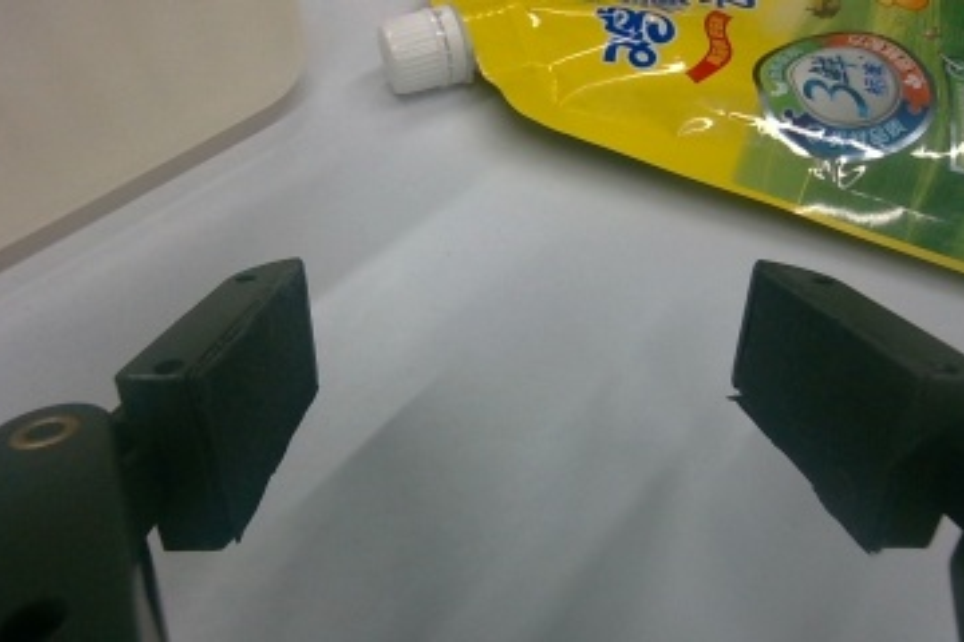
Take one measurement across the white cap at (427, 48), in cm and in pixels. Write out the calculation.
True span: about 2.2 cm
Edges: (385, 57), (466, 41)
Span in pixels = sqrt((466 - 385)^2 + (57 - 41)^2) = 83 px
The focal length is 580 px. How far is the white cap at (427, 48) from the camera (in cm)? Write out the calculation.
Distance = focal length * true span / span in pixels = 580 * 2.2 / 83 = 15.4 cm
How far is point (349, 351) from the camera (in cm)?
12.4
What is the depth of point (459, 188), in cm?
15.0
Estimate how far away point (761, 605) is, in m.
0.100
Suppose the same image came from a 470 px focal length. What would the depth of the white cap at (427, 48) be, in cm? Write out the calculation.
Distance = focal length * true span / span in pixels = 470 * 2.2 / 83 = 12.5 cm
